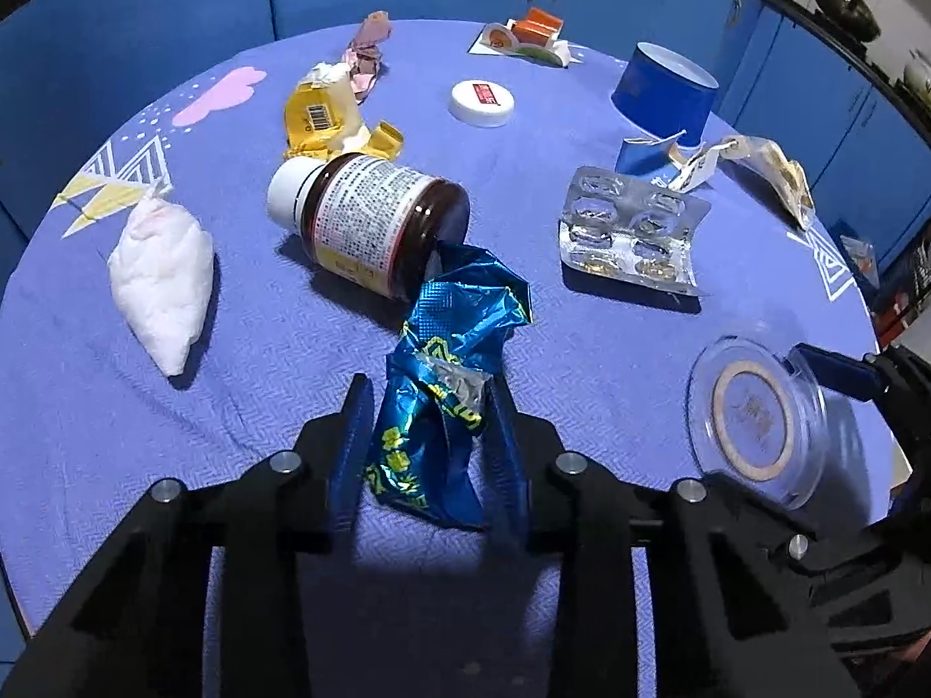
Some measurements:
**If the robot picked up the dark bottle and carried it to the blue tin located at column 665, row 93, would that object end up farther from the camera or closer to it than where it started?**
farther

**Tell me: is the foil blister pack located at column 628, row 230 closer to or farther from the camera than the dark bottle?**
farther

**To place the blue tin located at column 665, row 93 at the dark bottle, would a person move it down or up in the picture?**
down

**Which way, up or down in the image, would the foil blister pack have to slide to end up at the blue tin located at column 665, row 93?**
up

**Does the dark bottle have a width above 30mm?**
yep

